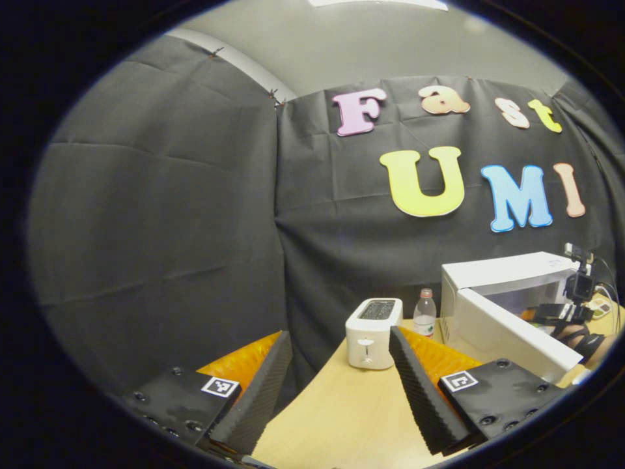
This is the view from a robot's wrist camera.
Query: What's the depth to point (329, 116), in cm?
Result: 95 cm
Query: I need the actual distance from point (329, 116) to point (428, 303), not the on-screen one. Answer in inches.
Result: 42 in
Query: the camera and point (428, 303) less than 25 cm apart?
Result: no
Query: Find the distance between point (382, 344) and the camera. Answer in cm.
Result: 42 cm
